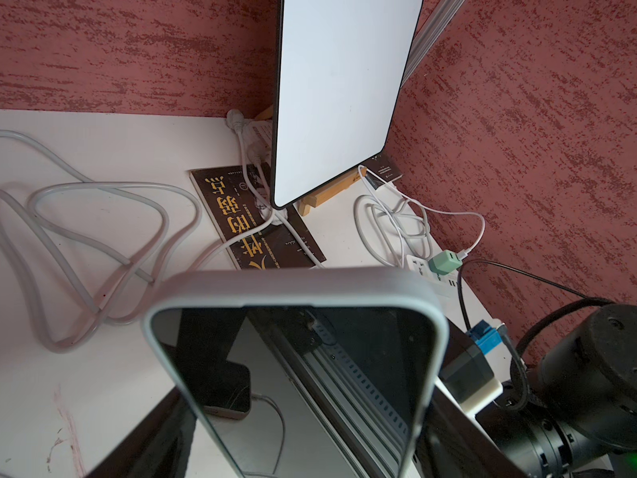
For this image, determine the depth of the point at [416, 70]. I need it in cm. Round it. 70 centimeters.
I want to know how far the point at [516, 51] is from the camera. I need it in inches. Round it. 22 inches.
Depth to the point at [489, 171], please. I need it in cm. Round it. 64 centimeters.
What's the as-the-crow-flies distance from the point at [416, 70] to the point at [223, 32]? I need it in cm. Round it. 50 centimeters.
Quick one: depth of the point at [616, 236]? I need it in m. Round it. 0.52 meters.
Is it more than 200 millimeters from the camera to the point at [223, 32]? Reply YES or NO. YES.
